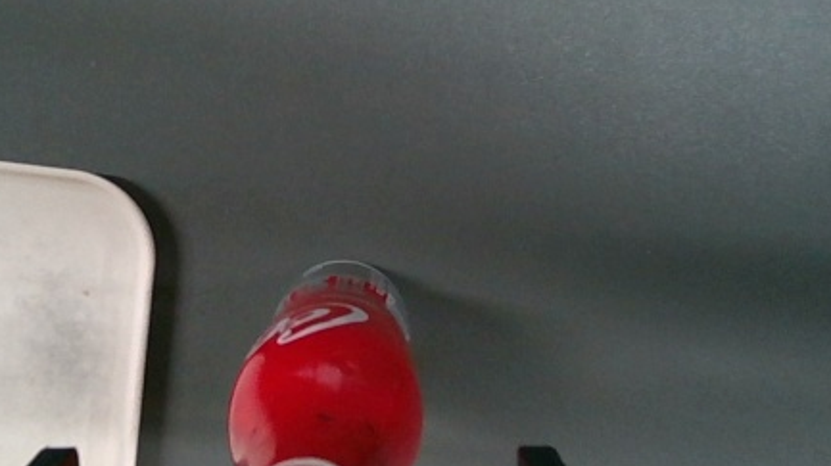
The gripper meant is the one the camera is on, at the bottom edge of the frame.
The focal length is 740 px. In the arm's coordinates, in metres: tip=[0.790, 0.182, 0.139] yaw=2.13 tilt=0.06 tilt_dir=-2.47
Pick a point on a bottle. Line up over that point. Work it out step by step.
Bottle: pixel (325, 420)
Going straight down, the gripper lands at: (290, 461)
Error right in the picture ≈ 0.007 m
Error up in the picture ≈ 0.007 m
Picture right, in the arm's axes = (cos(yaw), sin(yaw)) = (cos(2.13), sin(2.13)) = (-0.531, 0.848)
Picture up, in the arm's axes = (-sin(yaw), cos(yaw)) = (-0.848, -0.531)
Move = error right × picture right + error up × picture up = 0.007 × (-0.531, 0.848) + 0.007 × (-0.848, -0.531) = (-0.010, 0.002) m
New position = tip + move = (0.790, 0.182) + (-0.010, 0.002) = (0.780, 0.184) m
Length of the move = √((-0.010)² + 0.002²) = 0.010 m
Lined up already (within 0.02 m)? 0.010 < 0.02, so yes
